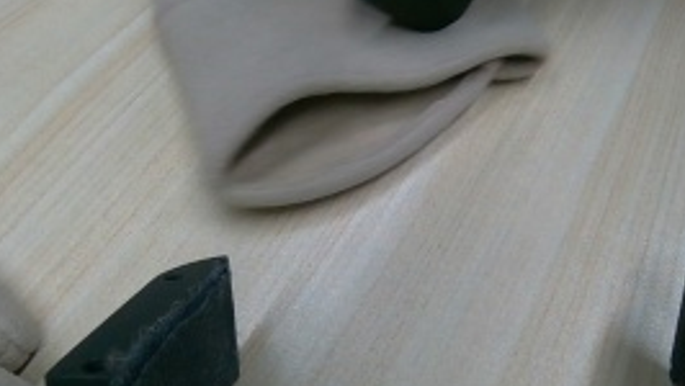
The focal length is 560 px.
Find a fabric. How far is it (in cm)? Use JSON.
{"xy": [320, 91], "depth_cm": 12.8}
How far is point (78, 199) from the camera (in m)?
0.12
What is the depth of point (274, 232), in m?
0.12
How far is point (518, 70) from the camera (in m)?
0.14
